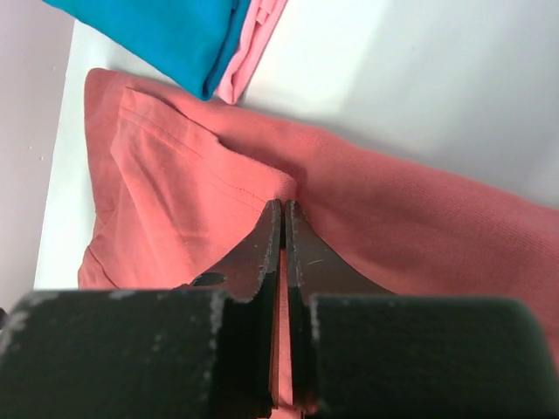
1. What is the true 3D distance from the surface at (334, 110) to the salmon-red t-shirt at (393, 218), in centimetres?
5.4
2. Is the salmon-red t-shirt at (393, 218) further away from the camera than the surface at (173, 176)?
No
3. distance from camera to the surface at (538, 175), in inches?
4.2
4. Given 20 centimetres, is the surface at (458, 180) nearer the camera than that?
Yes
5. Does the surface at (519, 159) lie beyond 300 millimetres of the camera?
No
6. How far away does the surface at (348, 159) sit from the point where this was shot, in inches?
6.0
